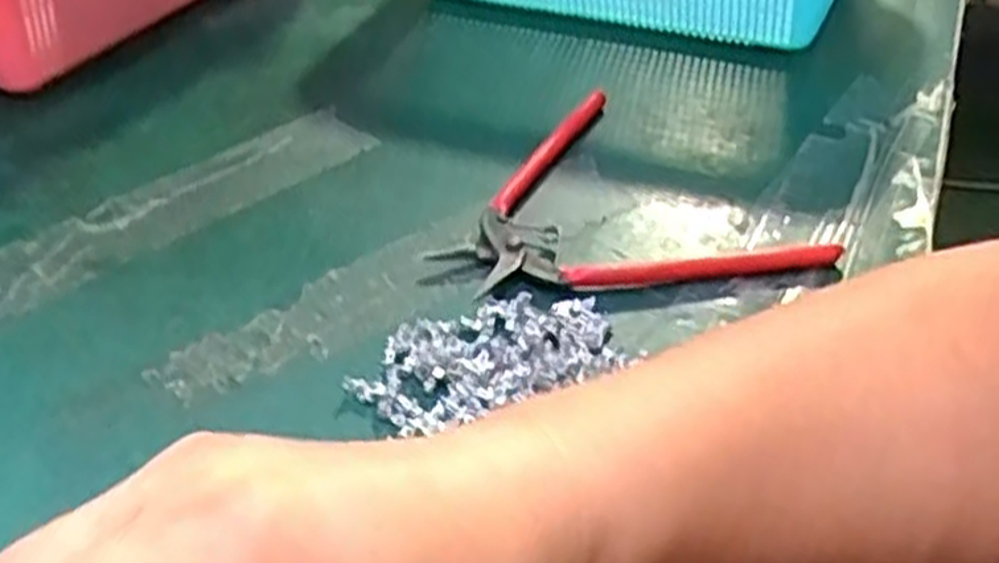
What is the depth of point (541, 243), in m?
0.423
